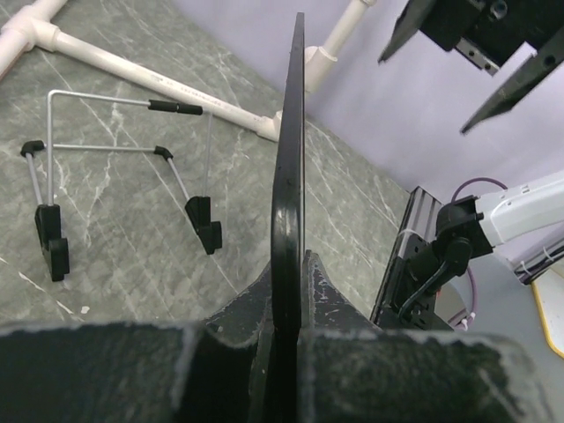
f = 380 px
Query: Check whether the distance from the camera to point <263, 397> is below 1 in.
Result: No
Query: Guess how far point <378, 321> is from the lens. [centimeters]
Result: 50.1 cm
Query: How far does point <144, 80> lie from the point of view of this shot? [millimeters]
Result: 575 mm
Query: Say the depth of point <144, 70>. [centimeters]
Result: 57.3 cm
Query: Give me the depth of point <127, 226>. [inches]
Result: 16.6 in
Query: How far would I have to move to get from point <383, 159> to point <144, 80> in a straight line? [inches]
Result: 20.0 in
